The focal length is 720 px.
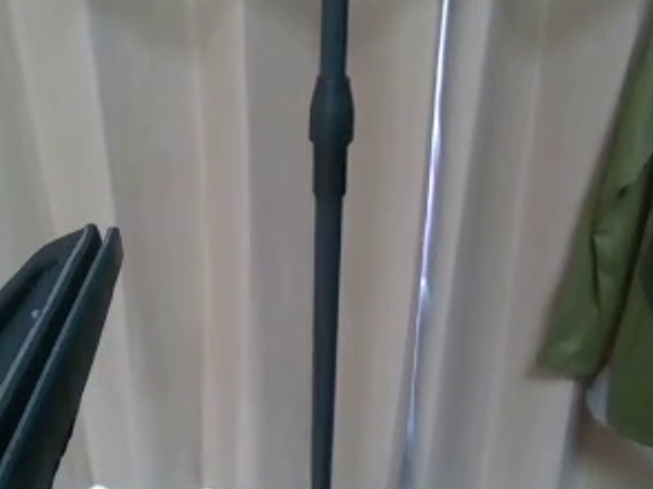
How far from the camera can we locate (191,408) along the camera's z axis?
96.1 centimetres

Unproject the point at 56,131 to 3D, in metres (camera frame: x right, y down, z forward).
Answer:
(-0.297, -0.124, 0.796)

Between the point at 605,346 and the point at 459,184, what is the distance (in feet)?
0.80

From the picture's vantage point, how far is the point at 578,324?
0.79 m

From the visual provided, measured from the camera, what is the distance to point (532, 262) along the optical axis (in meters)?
0.83

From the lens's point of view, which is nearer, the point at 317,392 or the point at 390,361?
the point at 317,392

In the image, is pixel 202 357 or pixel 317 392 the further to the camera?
pixel 202 357

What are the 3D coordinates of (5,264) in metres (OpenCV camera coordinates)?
(-0.394, 0.024, 0.880)

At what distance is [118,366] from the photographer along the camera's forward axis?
929mm

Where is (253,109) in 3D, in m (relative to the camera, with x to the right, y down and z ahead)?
(-0.076, -0.140, 0.754)

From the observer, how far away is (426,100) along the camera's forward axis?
28.54 inches

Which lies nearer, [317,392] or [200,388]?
[317,392]

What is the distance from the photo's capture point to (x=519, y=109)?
0.74 meters

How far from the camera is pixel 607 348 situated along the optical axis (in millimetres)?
793

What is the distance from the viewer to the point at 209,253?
2.740 feet

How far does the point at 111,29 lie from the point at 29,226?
0.27m

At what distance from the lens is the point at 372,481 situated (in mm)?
957

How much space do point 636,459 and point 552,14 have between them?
60.5 cm

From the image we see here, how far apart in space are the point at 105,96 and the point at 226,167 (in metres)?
0.15

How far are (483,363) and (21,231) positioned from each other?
58.5 centimetres

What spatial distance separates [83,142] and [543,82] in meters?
0.49
